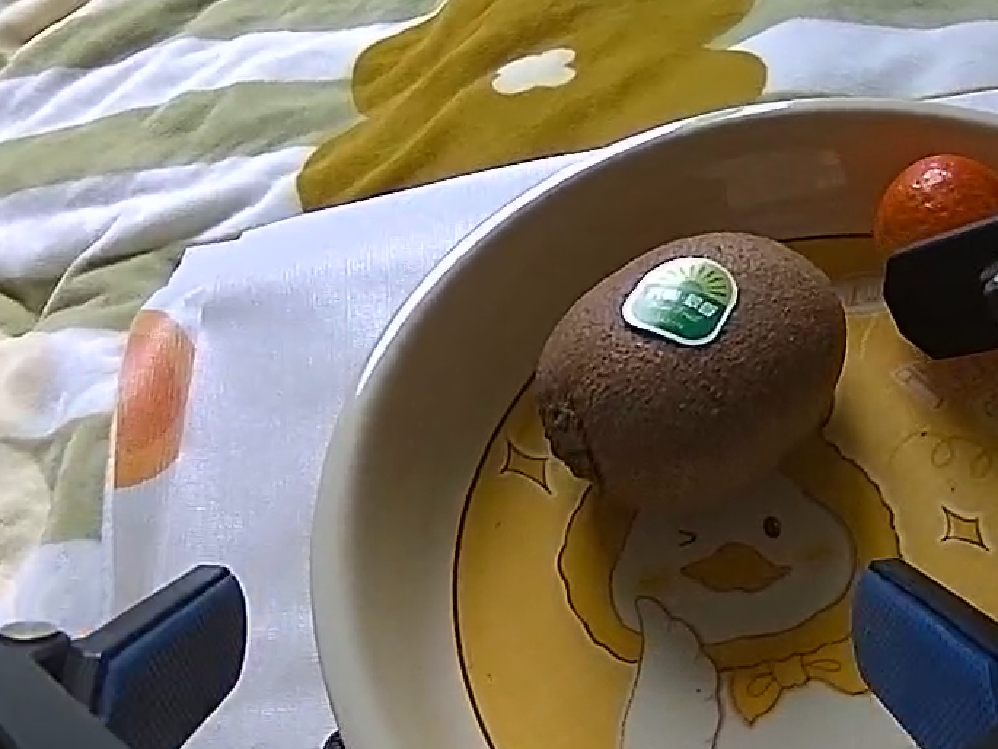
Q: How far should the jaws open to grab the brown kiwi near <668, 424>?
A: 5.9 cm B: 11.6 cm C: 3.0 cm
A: A
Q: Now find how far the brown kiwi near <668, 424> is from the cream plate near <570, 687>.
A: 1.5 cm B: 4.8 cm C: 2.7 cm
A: B
